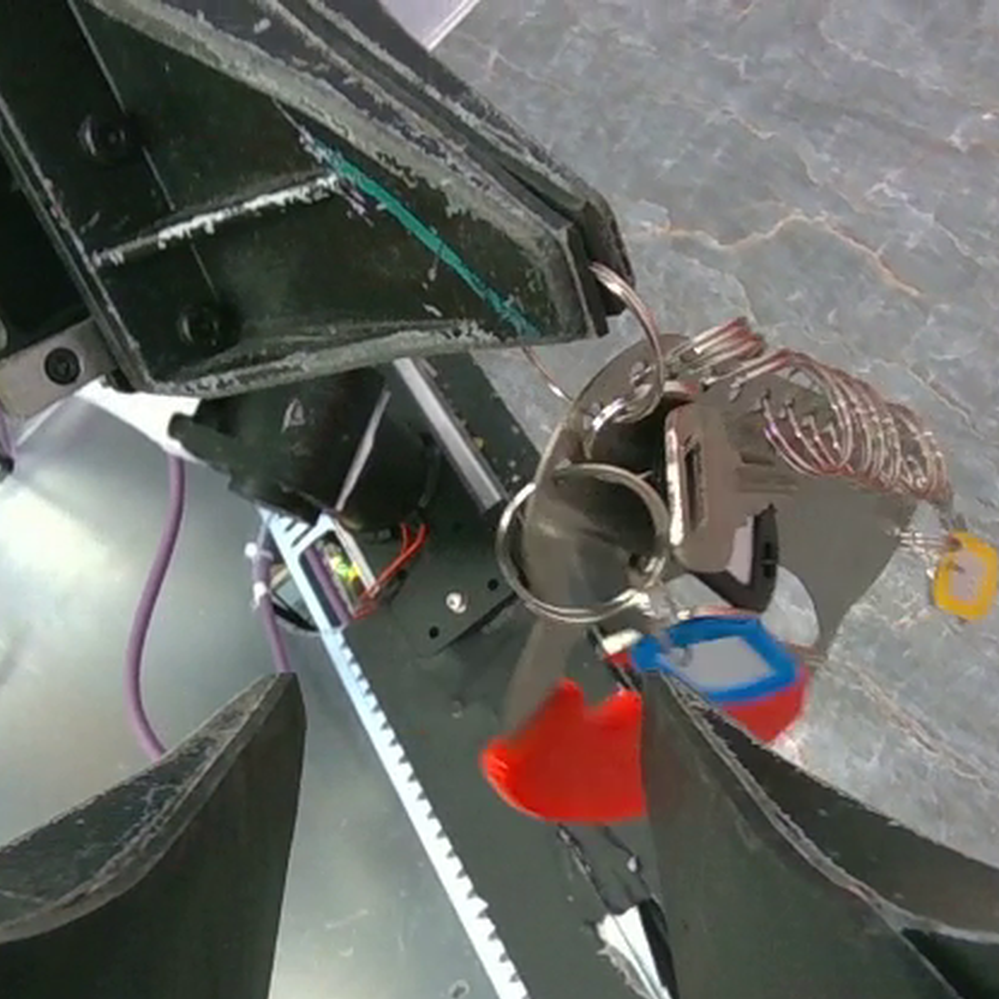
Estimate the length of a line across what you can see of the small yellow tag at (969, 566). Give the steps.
Real size ~ 3.1 cm
Endpoints: (948, 610), (983, 541)
Size in pixels = sqrt((983 - 948)**2 + (610 - 541)**2) = 77 px
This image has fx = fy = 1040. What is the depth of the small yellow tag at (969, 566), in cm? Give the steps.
Distance from the camera = focal length * real size / size in pixels = 1040 * 3.1 / 77 = 41.9 cm
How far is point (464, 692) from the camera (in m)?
0.522
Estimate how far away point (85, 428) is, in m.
0.721
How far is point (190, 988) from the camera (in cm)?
9.4
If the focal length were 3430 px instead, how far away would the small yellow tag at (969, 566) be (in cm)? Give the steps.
Distance from the camera = focal length * real size / size in pixels = 3430 * 3.1 / 77 = 138.1 cm
